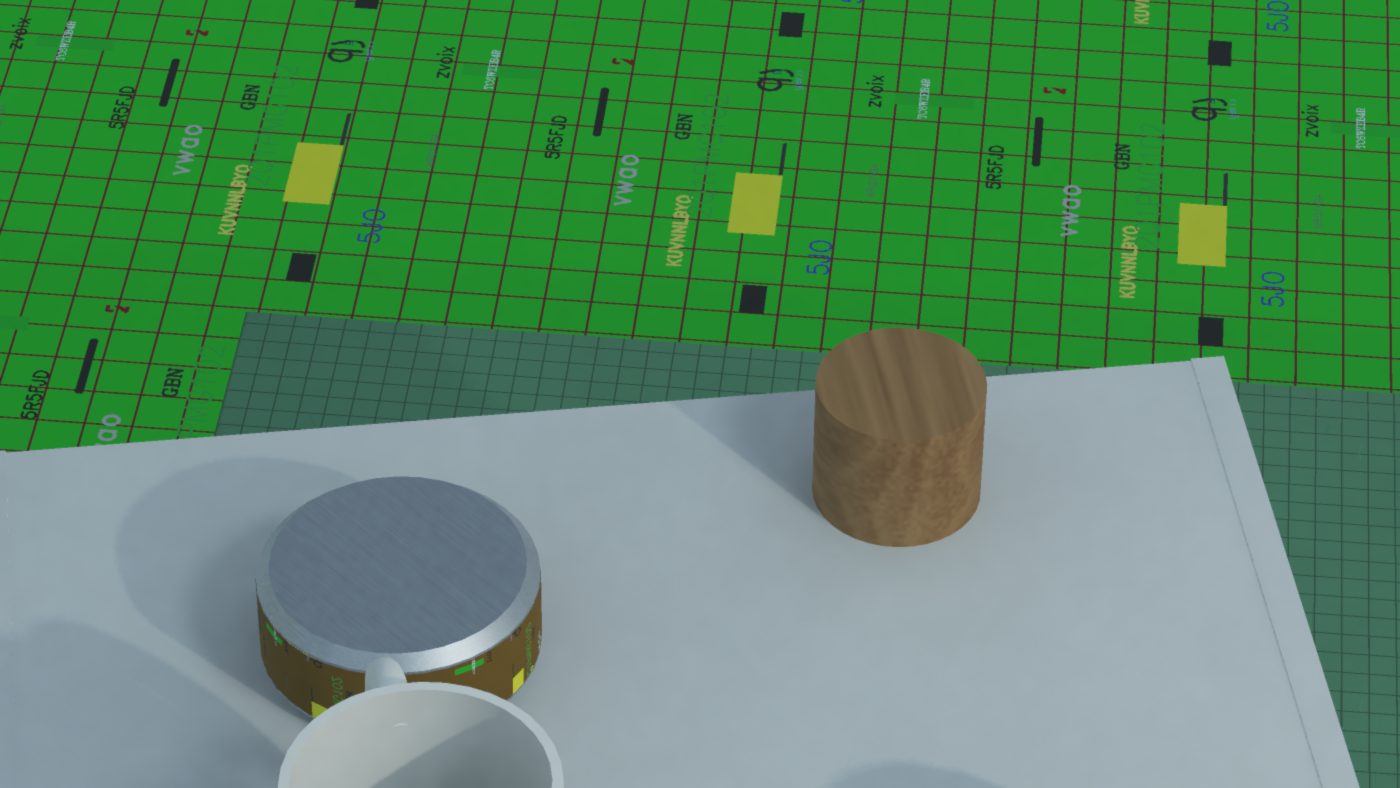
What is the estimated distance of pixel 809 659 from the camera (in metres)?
1.495

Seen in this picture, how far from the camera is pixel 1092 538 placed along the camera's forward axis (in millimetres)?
1536

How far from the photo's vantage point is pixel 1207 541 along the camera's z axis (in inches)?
60.46

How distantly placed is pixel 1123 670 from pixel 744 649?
115mm

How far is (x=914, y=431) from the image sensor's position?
4.942 feet

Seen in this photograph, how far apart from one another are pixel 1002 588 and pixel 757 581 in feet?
0.247

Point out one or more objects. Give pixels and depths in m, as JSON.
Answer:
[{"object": "cylinder", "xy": [898, 436], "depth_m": 1.505}]

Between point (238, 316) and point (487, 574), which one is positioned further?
point (238, 316)

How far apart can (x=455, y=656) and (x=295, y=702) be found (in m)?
0.055

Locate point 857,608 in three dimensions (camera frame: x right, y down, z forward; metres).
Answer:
(0.048, 0.066, 1.512)

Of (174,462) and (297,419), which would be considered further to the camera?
(297,419)

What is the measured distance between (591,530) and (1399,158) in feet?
5.783

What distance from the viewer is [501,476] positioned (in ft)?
5.103

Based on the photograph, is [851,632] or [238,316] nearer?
[851,632]

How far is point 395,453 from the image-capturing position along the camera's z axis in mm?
1563

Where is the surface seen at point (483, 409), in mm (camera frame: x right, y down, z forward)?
(-92, 7, 2106)

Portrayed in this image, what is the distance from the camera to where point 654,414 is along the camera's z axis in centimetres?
157.8

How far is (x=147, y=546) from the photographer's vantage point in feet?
5.019
